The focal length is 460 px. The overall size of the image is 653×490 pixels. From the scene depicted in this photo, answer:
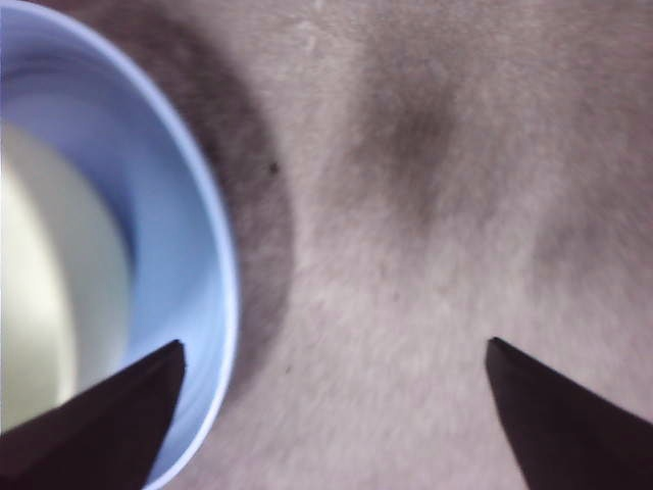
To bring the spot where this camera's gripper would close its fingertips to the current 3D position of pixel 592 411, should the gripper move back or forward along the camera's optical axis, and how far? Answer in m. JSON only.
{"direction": "back", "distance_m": 0.040}

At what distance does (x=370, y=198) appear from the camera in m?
0.165

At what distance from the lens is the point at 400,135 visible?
159 millimetres

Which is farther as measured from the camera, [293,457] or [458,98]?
[293,457]

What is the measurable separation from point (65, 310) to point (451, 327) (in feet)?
0.441

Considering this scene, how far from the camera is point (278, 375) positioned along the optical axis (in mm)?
188

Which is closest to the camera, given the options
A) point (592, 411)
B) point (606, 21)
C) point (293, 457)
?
point (592, 411)

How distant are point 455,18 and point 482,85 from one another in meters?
0.023

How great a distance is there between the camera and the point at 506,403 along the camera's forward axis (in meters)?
0.109

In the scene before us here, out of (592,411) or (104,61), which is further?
(104,61)

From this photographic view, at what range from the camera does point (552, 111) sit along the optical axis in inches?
5.66

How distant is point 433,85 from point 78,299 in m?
0.144

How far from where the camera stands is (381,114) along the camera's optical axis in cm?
15.9

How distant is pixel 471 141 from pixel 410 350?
77 mm

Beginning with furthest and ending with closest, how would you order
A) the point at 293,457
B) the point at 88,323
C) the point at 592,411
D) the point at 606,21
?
1. the point at 293,457
2. the point at 88,323
3. the point at 606,21
4. the point at 592,411

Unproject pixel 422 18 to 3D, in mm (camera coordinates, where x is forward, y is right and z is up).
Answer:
(151, 29, 73)

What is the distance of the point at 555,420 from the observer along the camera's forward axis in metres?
0.089

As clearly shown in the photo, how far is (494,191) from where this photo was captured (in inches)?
6.00

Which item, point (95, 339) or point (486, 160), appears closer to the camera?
point (486, 160)

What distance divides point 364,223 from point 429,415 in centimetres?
7.6

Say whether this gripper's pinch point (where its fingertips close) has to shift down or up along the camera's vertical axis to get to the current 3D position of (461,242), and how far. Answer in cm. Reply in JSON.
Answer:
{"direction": "up", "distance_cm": 3.0}

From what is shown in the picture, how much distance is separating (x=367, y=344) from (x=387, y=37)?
10.9 cm

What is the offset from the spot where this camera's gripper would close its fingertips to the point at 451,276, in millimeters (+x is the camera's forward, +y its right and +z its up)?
(38, 40, 18)

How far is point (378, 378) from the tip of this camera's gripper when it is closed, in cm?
5.8

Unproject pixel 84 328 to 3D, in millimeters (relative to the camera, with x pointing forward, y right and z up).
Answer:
(167, -90, -31)

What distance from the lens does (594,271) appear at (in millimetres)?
147

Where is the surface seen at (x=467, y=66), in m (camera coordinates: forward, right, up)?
(0.149, 0.043, 0.057)
